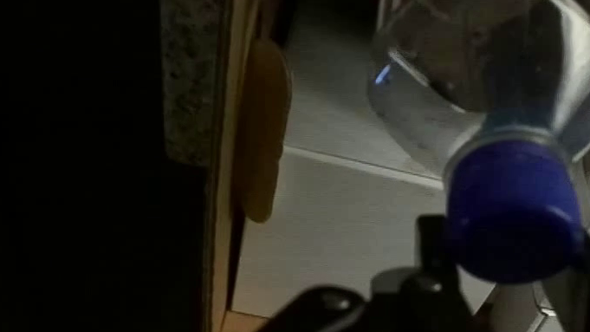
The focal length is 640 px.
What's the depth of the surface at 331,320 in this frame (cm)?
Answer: 11
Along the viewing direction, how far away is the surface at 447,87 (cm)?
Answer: 18
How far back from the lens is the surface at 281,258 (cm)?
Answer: 35
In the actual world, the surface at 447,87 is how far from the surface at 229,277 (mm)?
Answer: 233
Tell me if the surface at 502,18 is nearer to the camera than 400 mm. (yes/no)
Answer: yes
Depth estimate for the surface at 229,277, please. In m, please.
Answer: 0.38
